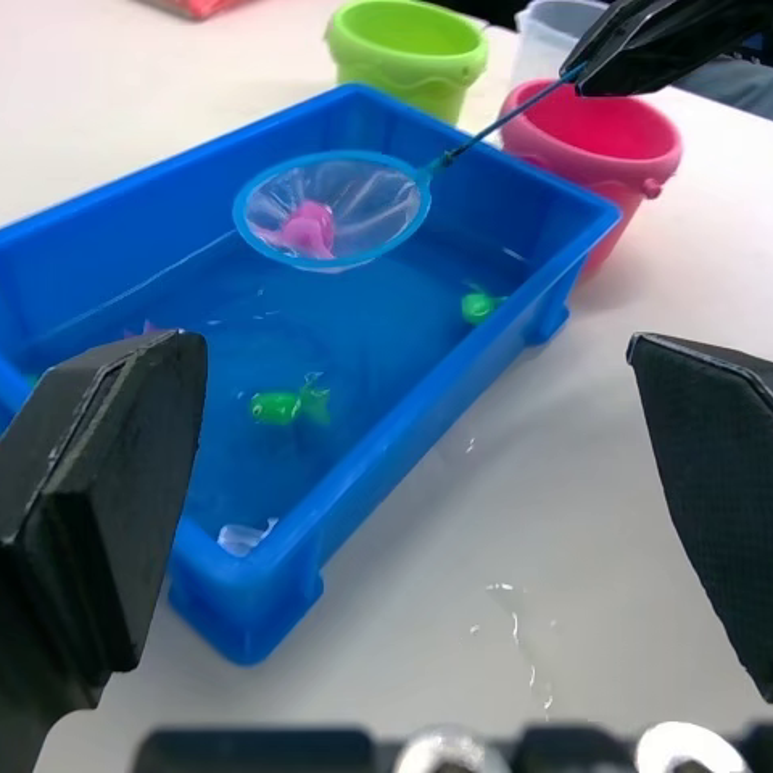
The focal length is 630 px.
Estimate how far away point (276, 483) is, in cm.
25.3
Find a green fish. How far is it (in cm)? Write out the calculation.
Pixel: (276, 409)
Endpoints: (250, 402), (327, 399)
Apparent span = √((327 − 250)² + (402 − 399)²) = 77 px
Real span ≈ 3.3 cm
Distance from the camera = focal length × real span ÷ apparent span = 630 × 3.3 ÷ 77 = 27.0 cm
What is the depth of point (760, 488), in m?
0.068
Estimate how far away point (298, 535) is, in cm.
17.7
